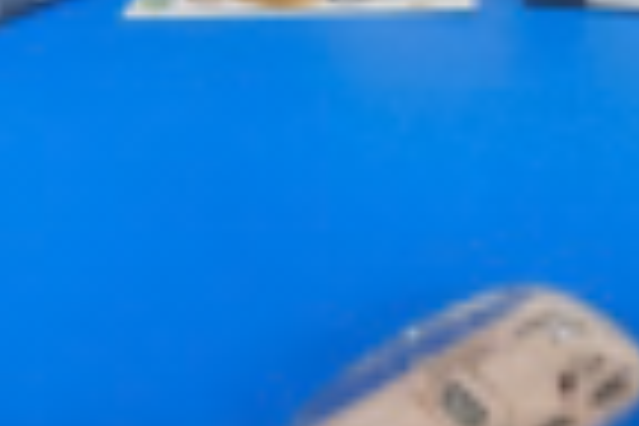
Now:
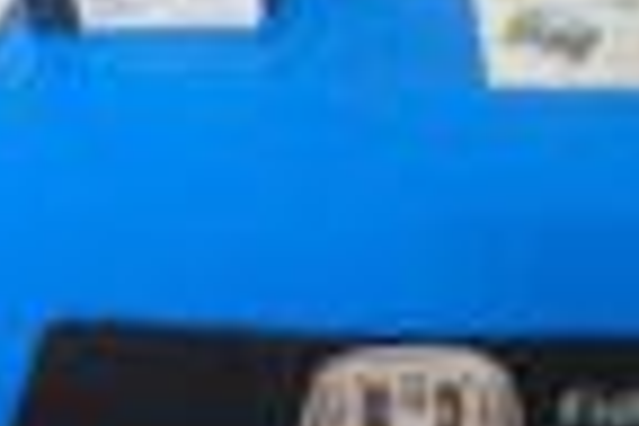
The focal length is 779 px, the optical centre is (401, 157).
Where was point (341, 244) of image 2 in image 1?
out of view
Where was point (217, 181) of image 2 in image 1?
out of view
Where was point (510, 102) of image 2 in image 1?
out of view
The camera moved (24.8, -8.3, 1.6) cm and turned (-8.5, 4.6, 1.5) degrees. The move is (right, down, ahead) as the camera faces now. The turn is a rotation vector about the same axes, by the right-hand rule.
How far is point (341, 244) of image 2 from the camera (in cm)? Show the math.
Same point in image 1: out of view, so can't triangulate
Depth by eye: about 31.2 cm
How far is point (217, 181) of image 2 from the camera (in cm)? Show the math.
Same point in image 1: out of view, so can't triangulate
Depth by eye: about 33.5 cm
